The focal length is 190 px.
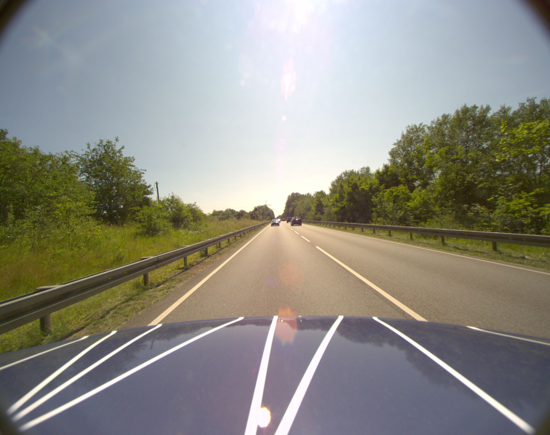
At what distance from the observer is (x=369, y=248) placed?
9411mm

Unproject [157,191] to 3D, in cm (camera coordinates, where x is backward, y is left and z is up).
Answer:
(-2559, 1574, 377)

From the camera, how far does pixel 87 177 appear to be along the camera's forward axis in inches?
708

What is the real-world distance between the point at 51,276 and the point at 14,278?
1.89ft

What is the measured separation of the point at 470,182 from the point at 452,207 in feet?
9.99

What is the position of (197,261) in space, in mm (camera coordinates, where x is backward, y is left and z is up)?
(-7966, 3247, -1731)

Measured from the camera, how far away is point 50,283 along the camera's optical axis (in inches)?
191

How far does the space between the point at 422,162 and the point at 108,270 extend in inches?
1142

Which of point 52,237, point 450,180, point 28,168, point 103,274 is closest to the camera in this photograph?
point 103,274

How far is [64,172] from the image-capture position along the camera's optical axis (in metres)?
11.5

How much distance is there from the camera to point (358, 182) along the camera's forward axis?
83.6 ft

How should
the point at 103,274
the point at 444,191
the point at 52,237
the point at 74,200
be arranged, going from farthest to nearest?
the point at 444,191, the point at 74,200, the point at 52,237, the point at 103,274

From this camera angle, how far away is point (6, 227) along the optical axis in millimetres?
7879

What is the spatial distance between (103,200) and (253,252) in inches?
650

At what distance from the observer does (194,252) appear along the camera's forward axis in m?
6.80

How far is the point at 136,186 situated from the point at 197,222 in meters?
8.08

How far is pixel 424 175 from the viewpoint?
22266 mm

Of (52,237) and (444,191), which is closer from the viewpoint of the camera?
(52,237)

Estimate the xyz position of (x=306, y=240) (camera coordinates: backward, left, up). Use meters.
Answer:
(-13.17, -2.09, -1.43)

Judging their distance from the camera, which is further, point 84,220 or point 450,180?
point 450,180

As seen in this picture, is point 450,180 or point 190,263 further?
point 450,180

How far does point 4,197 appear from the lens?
772cm

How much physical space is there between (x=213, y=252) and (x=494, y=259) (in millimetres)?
10656
